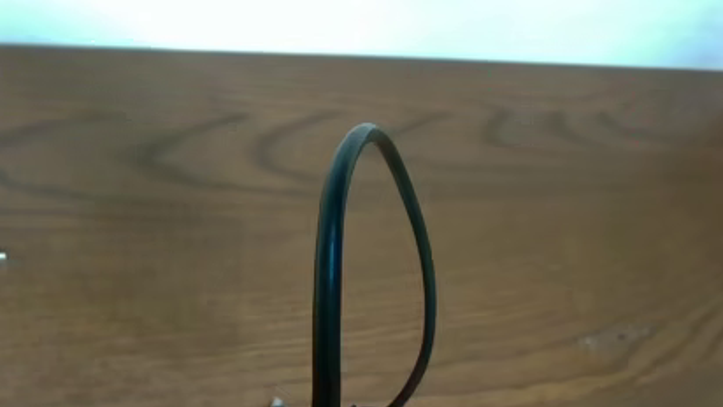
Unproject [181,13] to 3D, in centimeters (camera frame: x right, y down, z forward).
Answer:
(-14.2, -14.9, 44.9)

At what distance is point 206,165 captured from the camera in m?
0.443

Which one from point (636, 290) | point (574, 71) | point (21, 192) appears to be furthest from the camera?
point (574, 71)

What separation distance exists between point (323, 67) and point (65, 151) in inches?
9.47

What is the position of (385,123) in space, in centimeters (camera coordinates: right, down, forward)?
(2.1, -7.3, 53.5)

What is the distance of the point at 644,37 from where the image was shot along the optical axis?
680 millimetres

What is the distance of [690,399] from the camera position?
0.525 metres

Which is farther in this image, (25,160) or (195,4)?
(195,4)

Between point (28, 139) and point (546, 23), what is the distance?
49.1cm

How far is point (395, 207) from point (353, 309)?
10.4 cm

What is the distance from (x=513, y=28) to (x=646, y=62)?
0.793ft

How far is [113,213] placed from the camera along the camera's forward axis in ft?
1.301

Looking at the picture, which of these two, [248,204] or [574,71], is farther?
[574,71]

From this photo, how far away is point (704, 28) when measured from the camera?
2.290ft

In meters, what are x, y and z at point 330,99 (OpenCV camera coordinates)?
(-0.029, -0.094, 0.523)

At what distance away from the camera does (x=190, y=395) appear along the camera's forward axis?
1.183ft

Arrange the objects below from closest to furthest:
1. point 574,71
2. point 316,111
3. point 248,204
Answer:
point 248,204
point 316,111
point 574,71

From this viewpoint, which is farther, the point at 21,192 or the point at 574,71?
the point at 574,71

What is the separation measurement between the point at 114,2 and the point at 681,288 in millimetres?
580

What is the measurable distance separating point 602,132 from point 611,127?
0.020 meters

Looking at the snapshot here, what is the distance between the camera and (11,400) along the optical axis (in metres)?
0.320

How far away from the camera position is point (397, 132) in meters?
0.536

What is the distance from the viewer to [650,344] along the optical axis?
53.5cm
